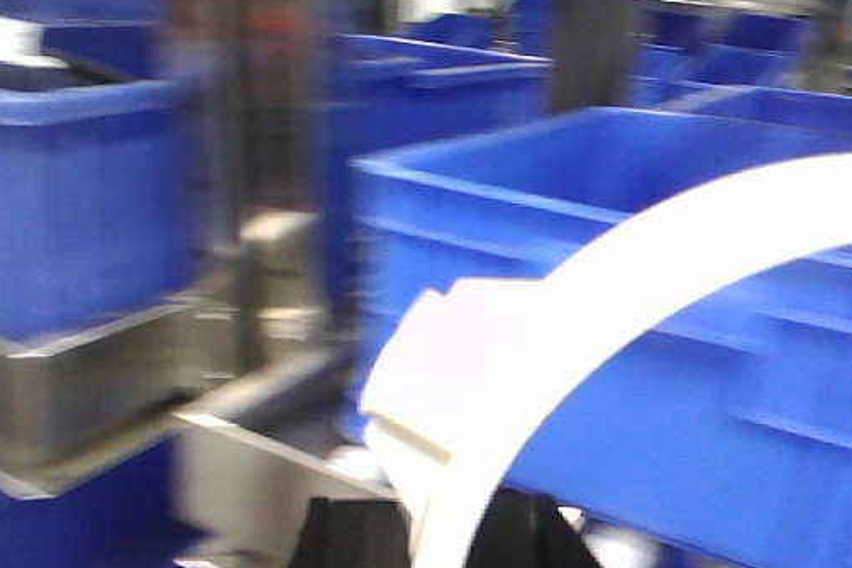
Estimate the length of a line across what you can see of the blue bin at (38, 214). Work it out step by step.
Physical size ≈ 14.6 cm
Endpoints: (38, 92), (38, 334)
Size in pixels = 334 − 92 = 242 px
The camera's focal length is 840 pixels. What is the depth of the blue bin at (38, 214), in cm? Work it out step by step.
Depth = focal length × physical size ÷ size in pixels = 840 × 14.6 ÷ 242 = 50.7 cm
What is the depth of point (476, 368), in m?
0.114
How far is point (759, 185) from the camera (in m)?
0.115
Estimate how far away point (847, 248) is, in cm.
43.7
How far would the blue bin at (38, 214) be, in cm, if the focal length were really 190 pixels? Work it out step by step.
Depth = focal length × physical size ÷ size in pixels = 190 × 14.6 ÷ 242 = 11.5 cm
